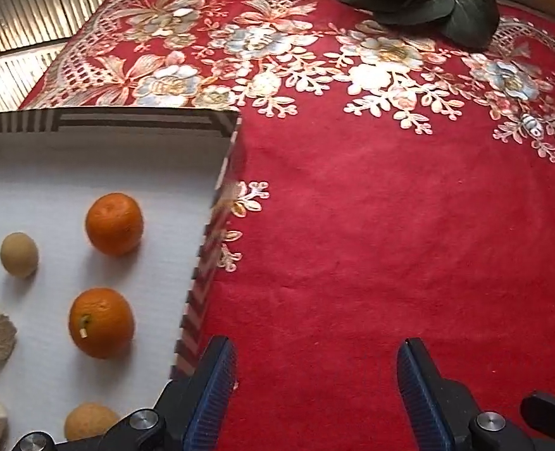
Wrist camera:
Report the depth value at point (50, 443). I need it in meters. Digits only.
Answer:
0.066
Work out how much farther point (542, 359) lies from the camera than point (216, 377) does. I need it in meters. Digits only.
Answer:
0.066
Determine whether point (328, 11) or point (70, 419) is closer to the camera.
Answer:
point (70, 419)
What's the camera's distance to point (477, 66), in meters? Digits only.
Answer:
0.279
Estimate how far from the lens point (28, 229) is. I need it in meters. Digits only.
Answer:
0.209
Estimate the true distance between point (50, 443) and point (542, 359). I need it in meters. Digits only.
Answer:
0.216
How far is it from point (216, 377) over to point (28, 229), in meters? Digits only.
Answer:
0.184
